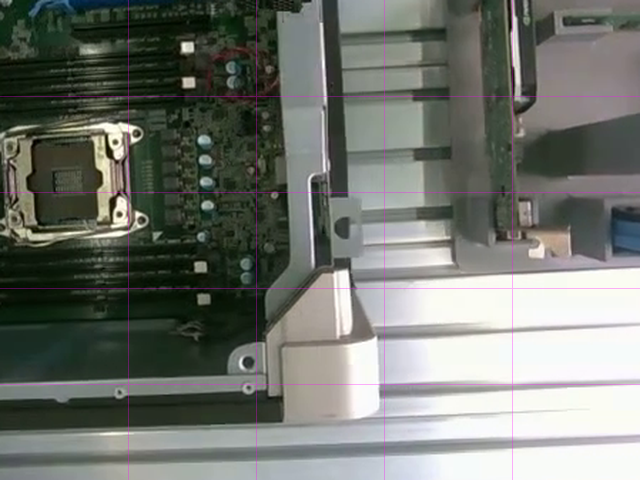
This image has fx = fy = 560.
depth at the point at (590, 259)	38.1 cm
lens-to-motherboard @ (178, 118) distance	35.5 cm
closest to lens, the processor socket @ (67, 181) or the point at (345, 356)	the point at (345, 356)
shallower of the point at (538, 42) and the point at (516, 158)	the point at (516, 158)
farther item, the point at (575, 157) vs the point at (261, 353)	the point at (575, 157)
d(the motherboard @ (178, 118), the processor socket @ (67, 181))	8.3 cm
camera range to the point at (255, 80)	35.3 cm
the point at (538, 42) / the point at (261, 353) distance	27.8 cm
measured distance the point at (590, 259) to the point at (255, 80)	25.1 cm
